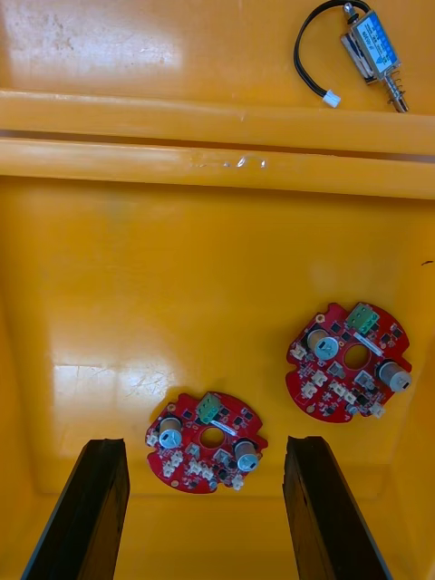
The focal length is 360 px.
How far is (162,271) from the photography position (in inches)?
9.10

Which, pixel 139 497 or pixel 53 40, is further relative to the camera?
pixel 139 497

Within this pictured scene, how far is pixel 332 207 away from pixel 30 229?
0.187m

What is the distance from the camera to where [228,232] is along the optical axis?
22.2 cm

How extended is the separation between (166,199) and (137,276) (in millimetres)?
54

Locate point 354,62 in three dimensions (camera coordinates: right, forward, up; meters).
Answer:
(0.078, 0.187, 0.117)

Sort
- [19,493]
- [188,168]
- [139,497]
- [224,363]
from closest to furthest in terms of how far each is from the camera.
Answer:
[188,168], [224,363], [19,493], [139,497]

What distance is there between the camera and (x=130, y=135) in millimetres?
141

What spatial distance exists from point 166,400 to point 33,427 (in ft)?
0.357

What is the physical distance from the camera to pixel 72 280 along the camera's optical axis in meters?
0.233

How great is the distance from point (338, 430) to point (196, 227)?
0.653ft

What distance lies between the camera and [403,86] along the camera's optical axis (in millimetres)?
193

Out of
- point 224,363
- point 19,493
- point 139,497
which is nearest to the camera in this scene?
point 224,363

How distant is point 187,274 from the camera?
23.2 centimetres

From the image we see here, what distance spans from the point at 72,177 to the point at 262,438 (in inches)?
9.33

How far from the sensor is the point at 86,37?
0.601 ft

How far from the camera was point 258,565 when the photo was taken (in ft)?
0.917

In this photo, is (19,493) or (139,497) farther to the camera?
(139,497)

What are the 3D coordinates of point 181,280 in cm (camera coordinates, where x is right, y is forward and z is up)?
(-1.8, 23.4, 0.0)

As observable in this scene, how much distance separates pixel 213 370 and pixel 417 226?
16.6 cm

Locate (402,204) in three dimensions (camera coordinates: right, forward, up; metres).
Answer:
(0.119, 0.218, 0.047)

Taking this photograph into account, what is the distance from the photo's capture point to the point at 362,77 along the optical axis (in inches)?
7.47

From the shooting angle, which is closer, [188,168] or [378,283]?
[188,168]
